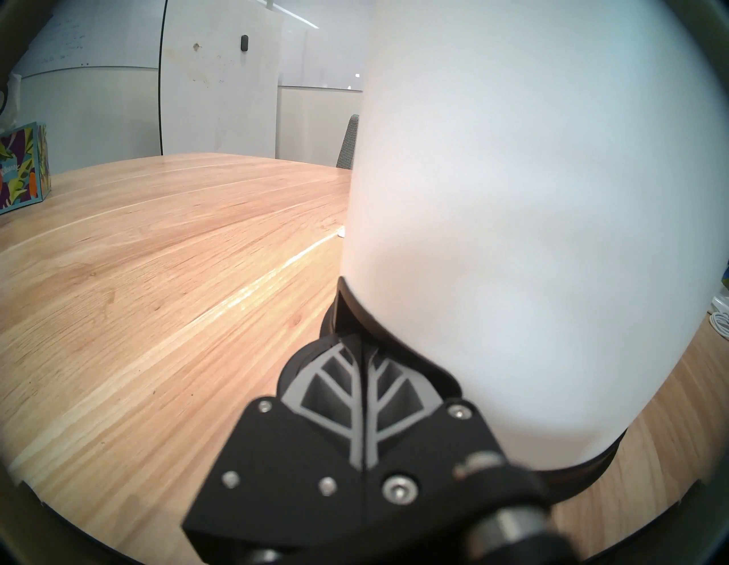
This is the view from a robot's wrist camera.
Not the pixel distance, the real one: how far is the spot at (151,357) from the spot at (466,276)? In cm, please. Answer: 14.8 cm
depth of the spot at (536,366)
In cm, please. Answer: 6.7 cm
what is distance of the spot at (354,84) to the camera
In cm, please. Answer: 235.6 cm
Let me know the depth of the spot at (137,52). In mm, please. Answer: 1386 mm
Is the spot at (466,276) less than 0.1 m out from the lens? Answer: yes
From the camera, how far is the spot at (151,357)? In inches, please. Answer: 4.9 in
